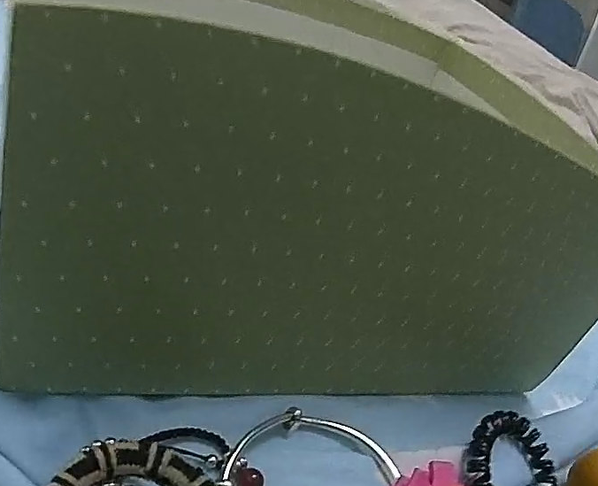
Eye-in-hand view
Depth-wise, which is further back, the spot at pixel (460,34) or the spot at pixel (434,371)?
My answer is the spot at pixel (460,34).
Depth-wise, which is further back, the spot at pixel (211,404) or the spot at pixel (405,113)?
My answer is the spot at pixel (211,404).
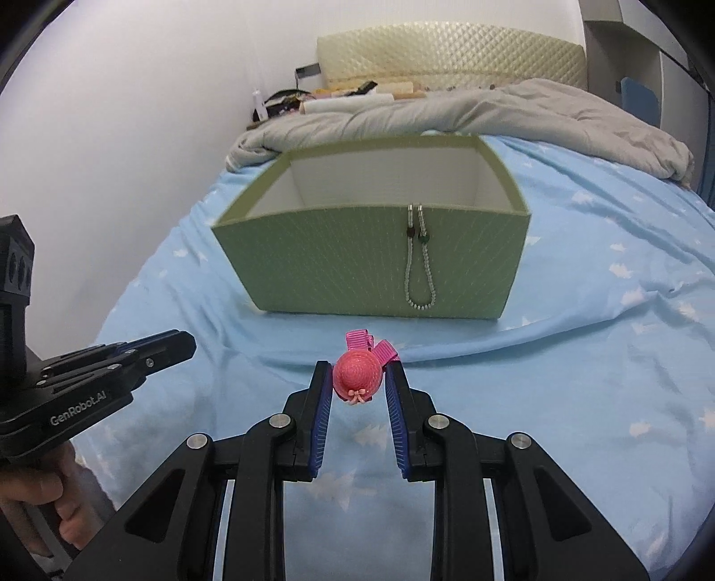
Depth-wise, which is further back, the spot at pixel (166,276) or the spot at pixel (161,199)?
My answer is the spot at pixel (161,199).
Depth-wise, which is further back, the spot at pixel (384,495) or the spot at pixel (403,317)?
My answer is the spot at pixel (403,317).
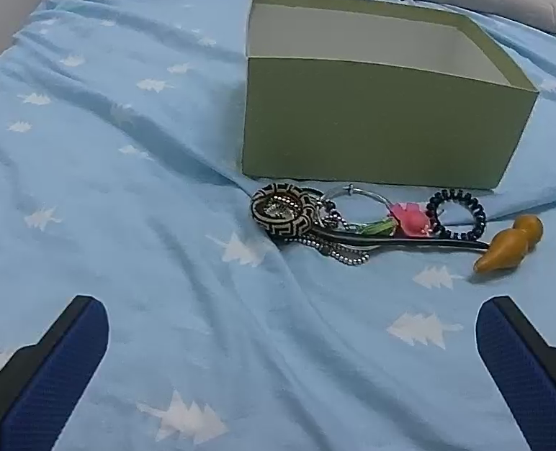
Depth-wise, which is further back, the spot at pixel (520,410) or the spot at pixel (333,116)?
My answer is the spot at pixel (333,116).
Depth-wise, which is further back, the spot at pixel (275,406) or the spot at pixel (95,255)?
My answer is the spot at pixel (95,255).
